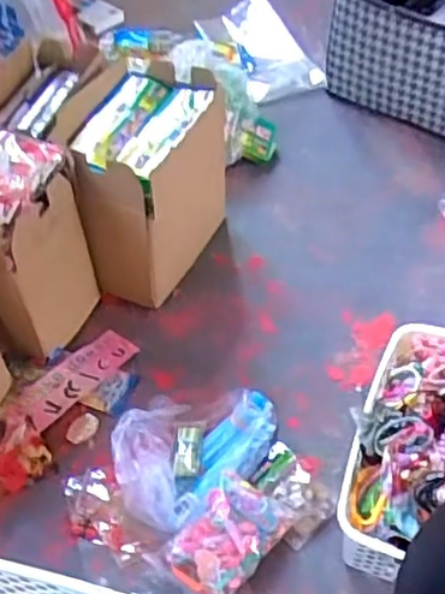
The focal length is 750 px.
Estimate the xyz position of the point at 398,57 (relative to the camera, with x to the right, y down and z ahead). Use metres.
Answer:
(0.284, -0.384, 1.299)

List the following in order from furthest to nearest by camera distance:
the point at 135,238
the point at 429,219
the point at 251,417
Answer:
1. the point at 429,219
2. the point at 135,238
3. the point at 251,417

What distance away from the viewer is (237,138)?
4.196 feet

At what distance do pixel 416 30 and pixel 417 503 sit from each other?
80.7 cm

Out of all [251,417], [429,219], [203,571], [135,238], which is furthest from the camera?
[429,219]

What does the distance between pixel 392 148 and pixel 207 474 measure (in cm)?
69.5

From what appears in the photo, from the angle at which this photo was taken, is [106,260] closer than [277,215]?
Yes

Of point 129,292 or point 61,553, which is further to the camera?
point 129,292

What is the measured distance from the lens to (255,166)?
4.297ft

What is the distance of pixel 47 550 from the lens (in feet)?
2.595

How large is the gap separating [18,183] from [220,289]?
1.120 ft

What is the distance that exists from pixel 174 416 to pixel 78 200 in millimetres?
298

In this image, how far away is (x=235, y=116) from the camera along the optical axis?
1275mm

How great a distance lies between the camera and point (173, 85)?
1.109 meters

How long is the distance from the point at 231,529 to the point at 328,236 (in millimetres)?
536

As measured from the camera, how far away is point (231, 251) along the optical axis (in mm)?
1143

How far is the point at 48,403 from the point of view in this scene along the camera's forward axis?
934 millimetres

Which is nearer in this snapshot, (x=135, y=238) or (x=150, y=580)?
(x=150, y=580)

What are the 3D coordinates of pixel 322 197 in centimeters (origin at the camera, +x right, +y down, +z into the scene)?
(15.6, -15.2, 121.3)

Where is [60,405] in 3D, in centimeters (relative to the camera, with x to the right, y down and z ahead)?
(-20.6, 13.8, 93.4)

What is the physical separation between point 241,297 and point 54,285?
10.61 inches

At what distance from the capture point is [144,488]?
0.801 meters

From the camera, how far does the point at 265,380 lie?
96.1cm
